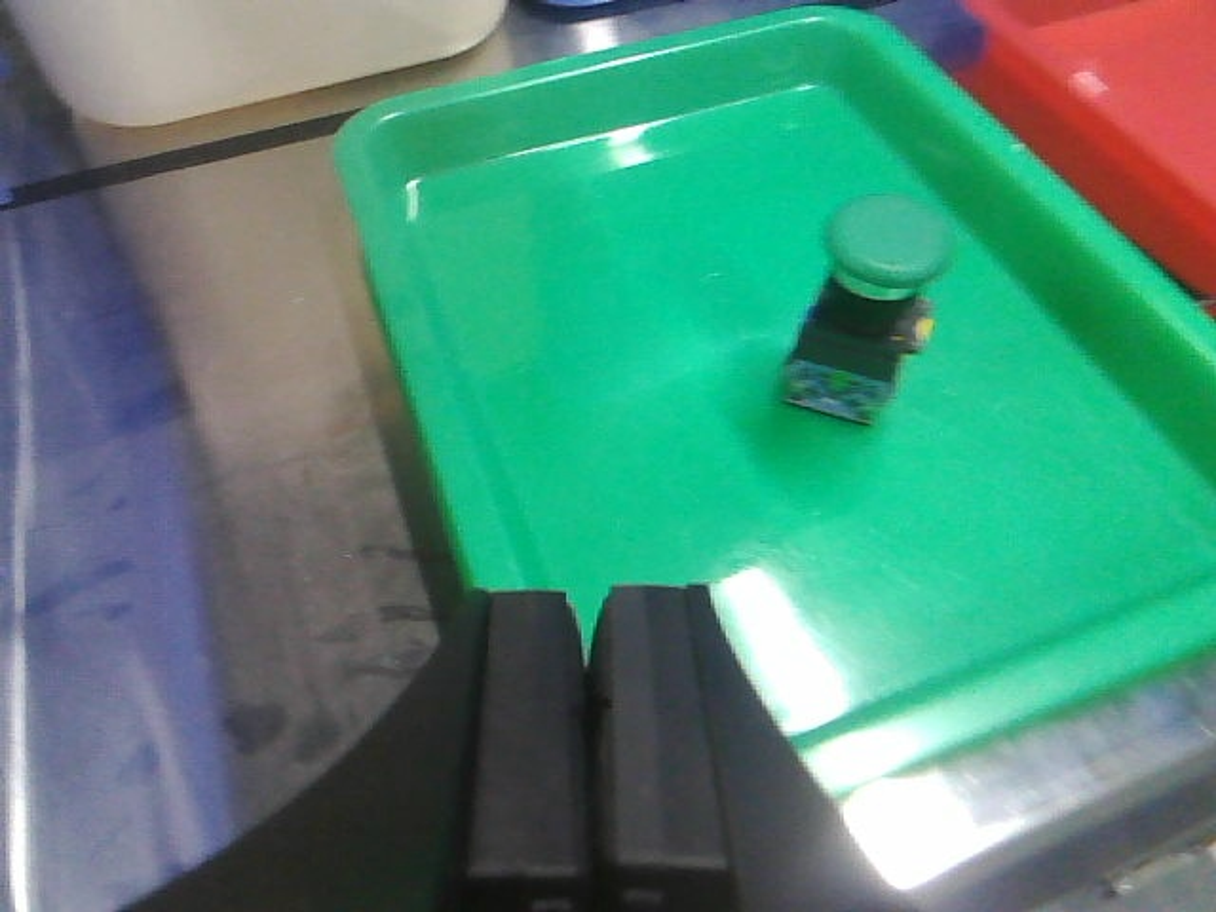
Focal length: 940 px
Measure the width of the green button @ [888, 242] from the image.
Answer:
Approximately 34 millimeters.
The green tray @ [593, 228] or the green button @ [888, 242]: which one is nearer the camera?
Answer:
The green button.
